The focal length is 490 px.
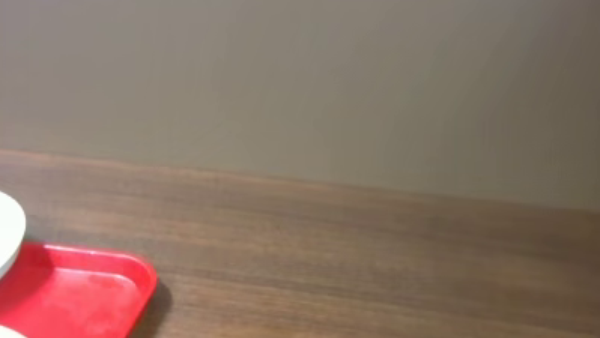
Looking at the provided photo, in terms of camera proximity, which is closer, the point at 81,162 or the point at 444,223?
the point at 444,223

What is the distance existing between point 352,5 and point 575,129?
1.012 feet

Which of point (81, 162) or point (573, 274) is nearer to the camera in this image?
point (573, 274)

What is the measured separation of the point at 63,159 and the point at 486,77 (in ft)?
1.770

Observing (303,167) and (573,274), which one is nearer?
(573,274)

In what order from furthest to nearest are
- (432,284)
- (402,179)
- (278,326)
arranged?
(402,179) > (432,284) > (278,326)

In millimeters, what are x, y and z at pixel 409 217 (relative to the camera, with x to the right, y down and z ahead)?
(130, 57, 567)

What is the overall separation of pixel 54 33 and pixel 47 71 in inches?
1.93

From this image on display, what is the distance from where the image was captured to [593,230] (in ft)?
1.866

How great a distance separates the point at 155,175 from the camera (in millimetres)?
624

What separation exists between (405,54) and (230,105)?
219 millimetres

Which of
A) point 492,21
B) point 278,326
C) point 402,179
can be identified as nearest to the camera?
point 278,326

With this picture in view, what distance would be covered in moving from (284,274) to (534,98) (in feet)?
1.203

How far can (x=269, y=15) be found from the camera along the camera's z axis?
0.567 m

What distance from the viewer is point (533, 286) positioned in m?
0.451

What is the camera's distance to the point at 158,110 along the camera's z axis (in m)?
0.624

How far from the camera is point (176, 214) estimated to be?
531 mm

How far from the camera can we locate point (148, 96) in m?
0.619

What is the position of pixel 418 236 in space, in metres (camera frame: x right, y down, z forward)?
(0.130, 0.074, 0.526)

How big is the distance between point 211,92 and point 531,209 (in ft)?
1.414

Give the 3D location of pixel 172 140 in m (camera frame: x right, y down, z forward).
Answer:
(-0.163, -0.036, 0.638)

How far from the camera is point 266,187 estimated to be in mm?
615

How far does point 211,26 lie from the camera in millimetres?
578
